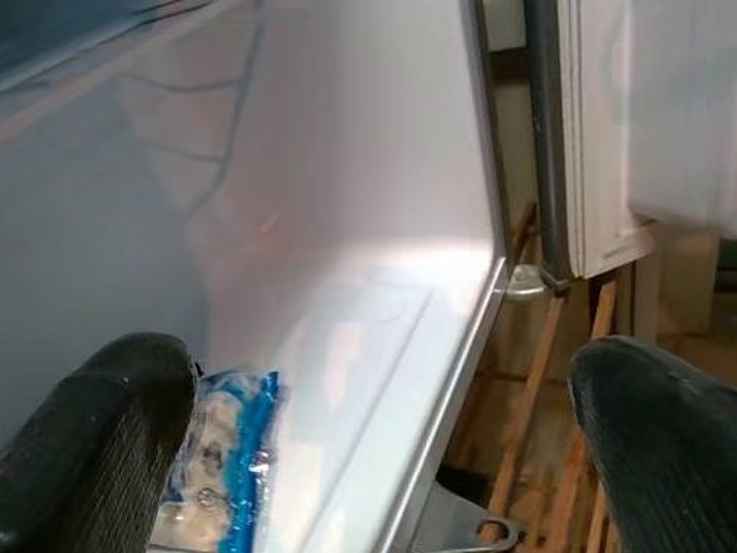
(1) What is the true 3D distance from the point at [631, 101] to the point at [526, 537]? Reply in plain English.
Solution: Straight-line distance, the point at [631, 101] to the point at [526, 537]: 22.1 centimeters.
(2) Compute the depth of the point at [414, 103] in camera coordinates. Tell me briefly.
Solution: The point at [414, 103] sits 34.8 centimeters from the camera.
(3) What's the z-distance of the point at [631, 101] from the camera? Use a full sentence.
Solution: Measured from the camera, the point at [631, 101] is 30.8 centimeters away.
(4) How far is it from the point at [323, 434] over to the point at [240, 239]? Use a full sentence.
Solution: The segment joining the point at [323, 434] and the point at [240, 239] has a length of 18.2 centimeters.
(5) Which has the lower depth value, the point at [369, 80] or the point at [526, 537]? Use a full sentence.
Solution: Comparing the point at [369, 80] and the point at [526, 537], the smaller distance from the camera belongs to the point at [526, 537].
(6) For this image, determine the depth of the point at [323, 434]. Use a full sentence.
Solution: Relative to the camera, the point at [323, 434] sits at a depth of 30.7 centimeters.
